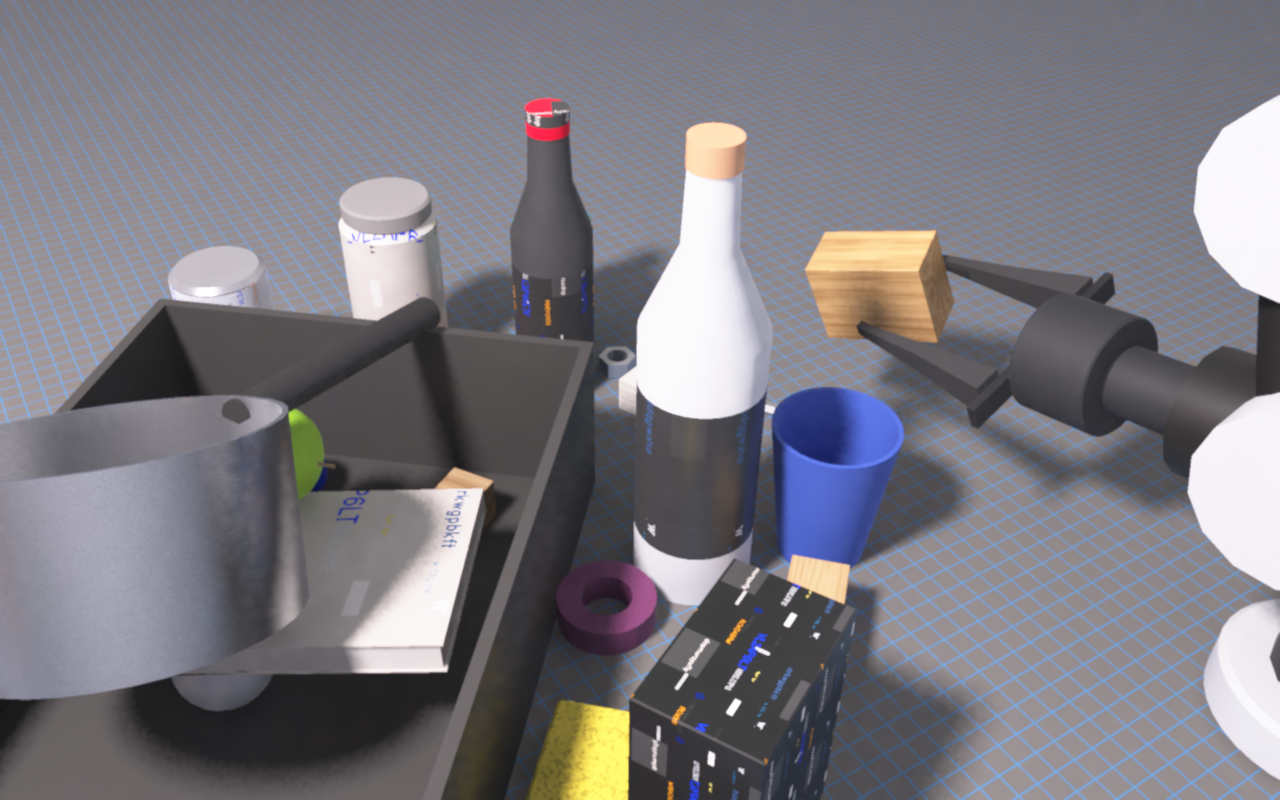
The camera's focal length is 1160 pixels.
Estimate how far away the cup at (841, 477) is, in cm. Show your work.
Physical size: about 6.9 cm
Endpoints: (774, 472), (887, 481)
Size in pixels = sqrt((887 - 774)^2 + (481 - 472)^2) = 113 px
Distance = focal length * physical size / size in pixels = 1160 * 6.9 / 113 = 70.8 cm
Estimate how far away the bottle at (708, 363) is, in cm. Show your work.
Physical size: about 7.3 cm
Endpoints: (637, 362), (768, 365)
Size in pixels = sqrt((768 - 637)^2 + (365 - 362)^2) = 131 px
Distance = focal length * physical size / size in pixels = 1160 * 7.3 / 131 = 64.6 cm
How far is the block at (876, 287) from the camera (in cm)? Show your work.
Physical size: about 9.3 cm
Endpoints: (811, 287), (949, 287)
Size in pixels = 949 - 811 = 138 px
Distance = focal length * physical size / size in pixels = 1160 * 9.3 / 138 = 78.2 cm
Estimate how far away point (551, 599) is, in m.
0.698
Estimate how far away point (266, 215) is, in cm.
113.2
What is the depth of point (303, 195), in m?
1.167
